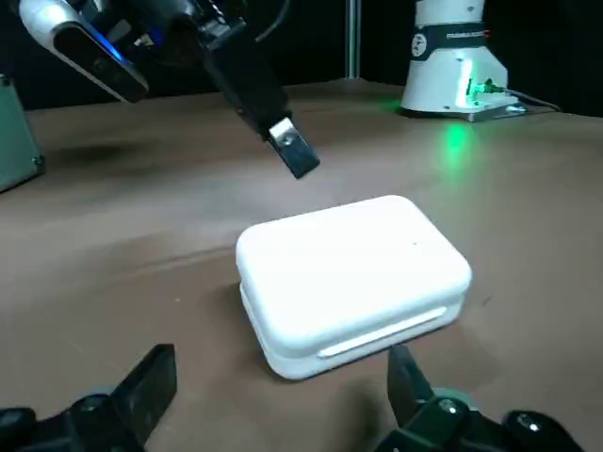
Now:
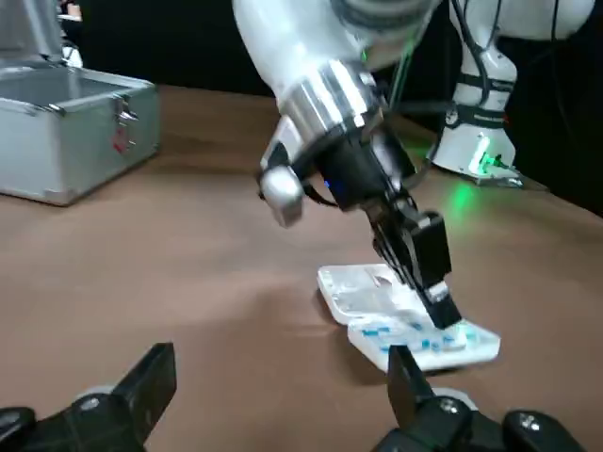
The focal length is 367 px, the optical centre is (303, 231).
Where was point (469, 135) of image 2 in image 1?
[446, 61]
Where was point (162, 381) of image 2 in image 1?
on the gripper
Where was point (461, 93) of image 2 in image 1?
[423, 12]
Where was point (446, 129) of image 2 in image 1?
[414, 63]
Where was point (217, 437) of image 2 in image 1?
out of view
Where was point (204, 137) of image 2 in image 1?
[119, 142]
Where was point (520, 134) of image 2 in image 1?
[507, 50]
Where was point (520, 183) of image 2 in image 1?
[522, 109]
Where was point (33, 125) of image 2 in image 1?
out of view
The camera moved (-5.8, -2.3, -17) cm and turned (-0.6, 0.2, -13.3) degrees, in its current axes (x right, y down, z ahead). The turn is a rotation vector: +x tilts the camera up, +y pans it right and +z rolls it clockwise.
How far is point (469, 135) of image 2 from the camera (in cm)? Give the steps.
Same point in image 1: (446, 61)
Lens distortion: small
Without the rotation = (446, 61) rotated by (0.6, -0.2, 13.3) degrees = (481, 94)
Parallax in y = 94 - 135 = -41 px
Pixels from centre = 94 - 231 = -137 px
Depth = (focal length * move down - pixels from centre * move ahead) / parallax = (367 * (-2.3) - (-137) * (-17)) / (-41) = (-844.1 - 2329) / (-41) = -3173.1 / (-41) = 77.4 cm
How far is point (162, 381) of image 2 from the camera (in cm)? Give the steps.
Same point in image 1: it moves with the camera, so can't triangulate
Depth by eye: about 12.9 cm
